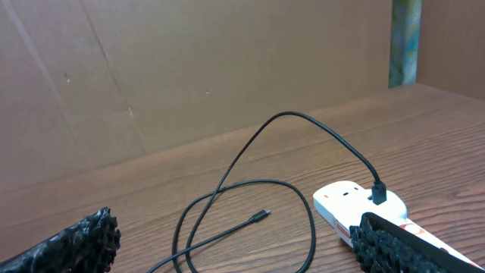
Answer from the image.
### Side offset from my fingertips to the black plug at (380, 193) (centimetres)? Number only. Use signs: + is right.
14.5

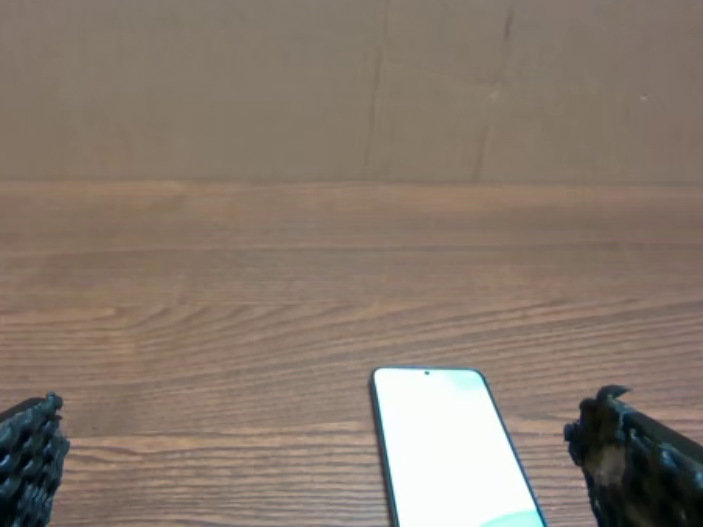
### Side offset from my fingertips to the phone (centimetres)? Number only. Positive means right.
8.2

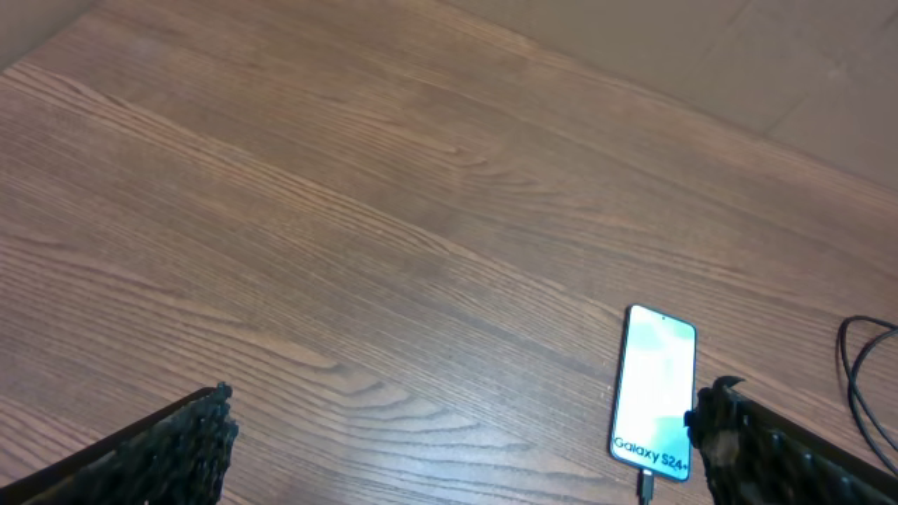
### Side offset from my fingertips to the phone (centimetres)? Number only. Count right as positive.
20.1

